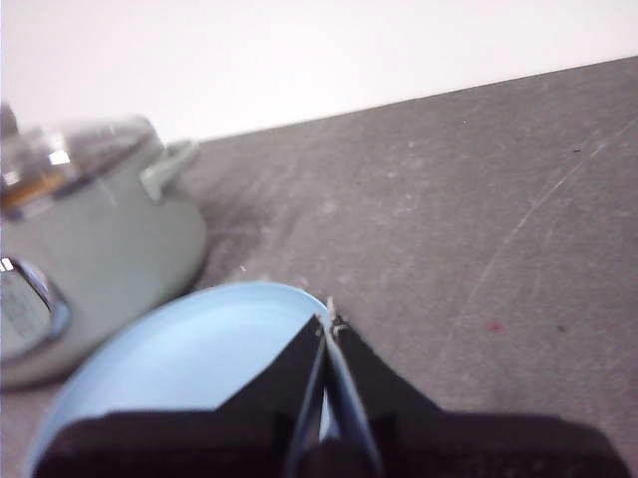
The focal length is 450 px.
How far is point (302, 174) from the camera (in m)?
0.595
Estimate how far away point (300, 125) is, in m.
0.789
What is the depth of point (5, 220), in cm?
29.0
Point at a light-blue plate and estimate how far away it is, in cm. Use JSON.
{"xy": [204, 344], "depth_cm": 34.2}
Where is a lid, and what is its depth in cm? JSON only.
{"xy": [45, 159], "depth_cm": 42.6}
